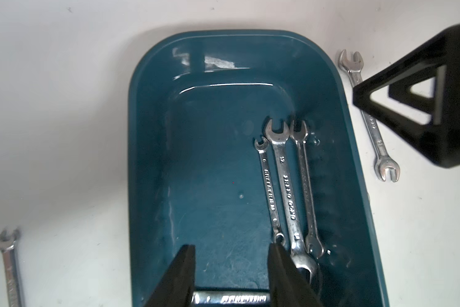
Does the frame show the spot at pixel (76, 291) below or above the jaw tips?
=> Below
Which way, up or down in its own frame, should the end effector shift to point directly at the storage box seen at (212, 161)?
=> Down
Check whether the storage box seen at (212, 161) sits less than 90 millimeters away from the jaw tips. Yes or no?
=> No
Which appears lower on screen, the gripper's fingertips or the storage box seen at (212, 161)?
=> The gripper's fingertips
